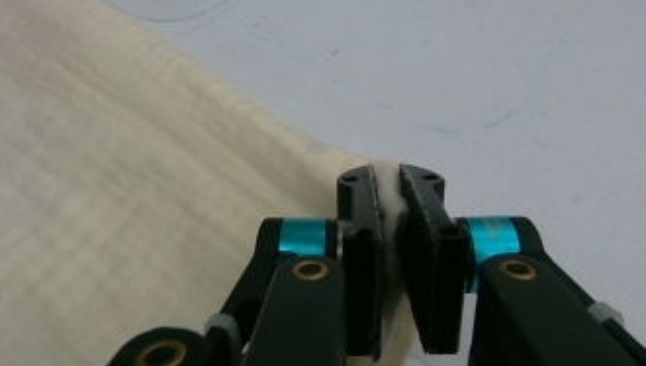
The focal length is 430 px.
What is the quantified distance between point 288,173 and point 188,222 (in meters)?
0.032

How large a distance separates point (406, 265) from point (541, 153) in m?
0.091

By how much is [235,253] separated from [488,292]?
67 millimetres

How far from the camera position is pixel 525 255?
76 millimetres

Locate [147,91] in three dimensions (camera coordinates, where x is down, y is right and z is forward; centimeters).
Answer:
(-3.3, -6.3, 15.7)

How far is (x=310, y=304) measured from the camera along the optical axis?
0.203ft

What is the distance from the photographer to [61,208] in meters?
0.136

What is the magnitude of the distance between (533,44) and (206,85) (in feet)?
0.461

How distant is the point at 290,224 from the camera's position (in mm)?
86

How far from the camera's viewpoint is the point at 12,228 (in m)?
0.133

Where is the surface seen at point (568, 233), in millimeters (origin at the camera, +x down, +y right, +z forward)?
(17, 80, 134)

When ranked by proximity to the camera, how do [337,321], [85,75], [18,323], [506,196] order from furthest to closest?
1. [85,75]
2. [506,196]
3. [18,323]
4. [337,321]

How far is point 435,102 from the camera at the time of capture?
6.45 inches

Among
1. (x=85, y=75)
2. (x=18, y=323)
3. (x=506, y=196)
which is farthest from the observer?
(x=85, y=75)

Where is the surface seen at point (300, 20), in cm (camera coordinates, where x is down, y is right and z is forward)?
(-7.2, -1.0, 18.9)

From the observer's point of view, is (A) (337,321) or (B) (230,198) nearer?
(A) (337,321)

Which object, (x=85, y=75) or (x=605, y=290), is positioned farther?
(x=85, y=75)

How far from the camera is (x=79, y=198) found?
0.454 feet

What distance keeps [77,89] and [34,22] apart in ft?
0.143

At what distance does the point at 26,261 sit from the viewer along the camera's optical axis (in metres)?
0.127

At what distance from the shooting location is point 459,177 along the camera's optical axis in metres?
0.145

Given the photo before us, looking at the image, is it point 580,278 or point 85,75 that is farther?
point 85,75

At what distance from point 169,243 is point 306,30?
108 millimetres
